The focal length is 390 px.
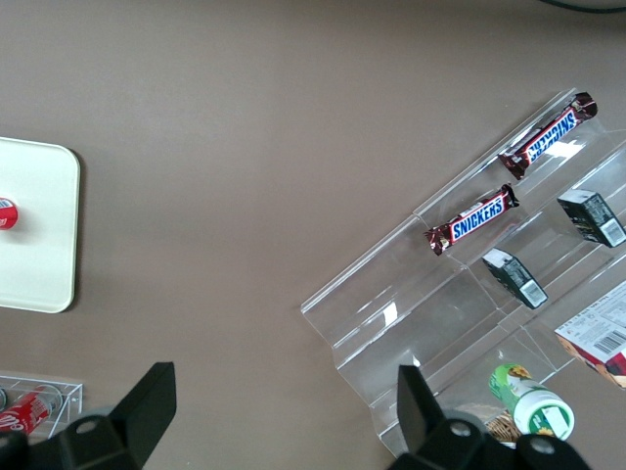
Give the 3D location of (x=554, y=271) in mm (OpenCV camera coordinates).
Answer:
(358, 60, 595)

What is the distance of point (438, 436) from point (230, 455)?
26.21 inches

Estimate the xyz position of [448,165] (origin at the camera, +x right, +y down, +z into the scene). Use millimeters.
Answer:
(196, -100, 588)

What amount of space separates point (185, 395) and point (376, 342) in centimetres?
32.4

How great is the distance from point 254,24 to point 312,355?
0.507m

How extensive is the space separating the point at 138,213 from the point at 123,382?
0.281 meters

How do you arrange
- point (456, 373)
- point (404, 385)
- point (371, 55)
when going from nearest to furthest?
point (404, 385)
point (371, 55)
point (456, 373)

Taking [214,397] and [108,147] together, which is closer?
[108,147]

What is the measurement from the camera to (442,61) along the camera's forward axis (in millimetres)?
566

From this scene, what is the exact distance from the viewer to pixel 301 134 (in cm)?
58.1

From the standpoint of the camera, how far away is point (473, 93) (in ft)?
1.879

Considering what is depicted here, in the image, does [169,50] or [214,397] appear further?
[214,397]

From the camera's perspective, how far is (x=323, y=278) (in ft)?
1.999

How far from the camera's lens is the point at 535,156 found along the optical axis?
0.522 meters

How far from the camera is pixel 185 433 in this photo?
0.646m

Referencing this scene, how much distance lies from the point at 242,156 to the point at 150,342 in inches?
13.08

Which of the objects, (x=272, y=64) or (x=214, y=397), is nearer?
(x=272, y=64)

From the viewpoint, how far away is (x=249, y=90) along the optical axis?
574mm

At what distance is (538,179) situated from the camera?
56.9cm

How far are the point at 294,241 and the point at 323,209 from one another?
6.6 cm

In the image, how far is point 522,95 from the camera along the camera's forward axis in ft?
1.881

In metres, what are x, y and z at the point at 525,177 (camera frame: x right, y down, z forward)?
(0.302, -0.080, 0.570)

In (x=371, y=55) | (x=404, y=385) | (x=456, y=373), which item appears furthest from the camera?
(x=456, y=373)
